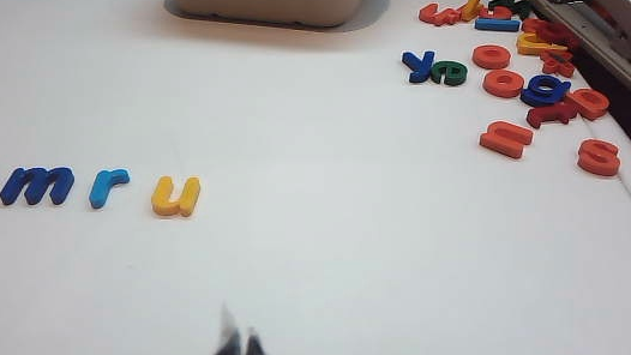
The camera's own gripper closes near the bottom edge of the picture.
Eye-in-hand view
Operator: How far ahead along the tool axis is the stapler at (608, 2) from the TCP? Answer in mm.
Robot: 300 mm forward.
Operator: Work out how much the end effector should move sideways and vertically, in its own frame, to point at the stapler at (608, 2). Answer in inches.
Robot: The gripper should go 8.4 in to the right and 1.4 in down.
